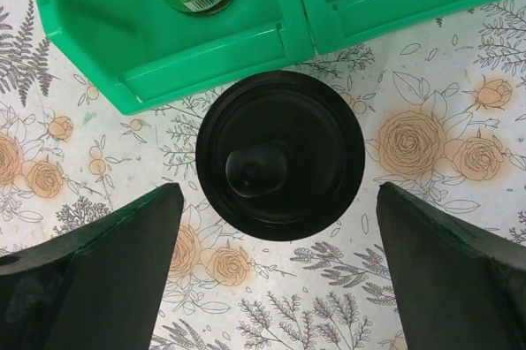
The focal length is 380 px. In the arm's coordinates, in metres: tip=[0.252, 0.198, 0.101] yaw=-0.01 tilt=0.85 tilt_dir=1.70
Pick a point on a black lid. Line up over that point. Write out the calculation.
Black lid: pixel (279, 150)
Going straight down, the gripper lands at: (277, 189)
Error right in the picture ≈ 0.008 m
Error up in the picture ≈ 0.017 m
Picture right, in the arm's axes = (cos(yaw), sin(yaw)) = (cos(-0.01), sin(-0.01)) = (1.000, -0.010)
Picture up, in the arm's axes = (-sin(yaw), cos(yaw)) = (0.010, 1.000)
Move = error right × picture right + error up × picture up = 0.008 × (1.000, -0.010) + 0.017 × (0.010, 1.000) = (0.008, 0.017) m
Target = tip + move = (0.252, 0.198) + (0.008, 0.017) = (0.260, 0.215) m
Distance to move = √(0.008² + 0.017²) = 0.019 m
Lined up before the move (within 0.02 m)? 0.019 < 0.02, so yes
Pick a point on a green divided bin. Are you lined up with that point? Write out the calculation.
Green divided bin: pixel (235, 49)
Going straight down, the gripper lands at: (277, 189)
Error right in the picture ≈ -0.032 m
Error up in the picture ≈ 0.066 m
Picture right, in the arm's axes = (cos(yaw), sin(yaw)) = (cos(-0.01), sin(-0.01)) = (1.000, -0.010)
Picture up, in the arm's axes = (-sin(yaw), cos(yaw)) = (0.010, 1.000)
Move = error right × picture right + error up × picture up = -0.032 × (1.000, -0.010) + 0.066 × (0.010, 1.000) = (-0.031, 0.066) m
Target = tip + move = (0.252, 0.198) + (-0.031, 0.066) = (0.221, 0.264) m
Distance to move = √((-0.031)² + 0.066²) = 0.073 m
Lined up (within 0.02 m)? 0.073 ≥ 0.02, so no
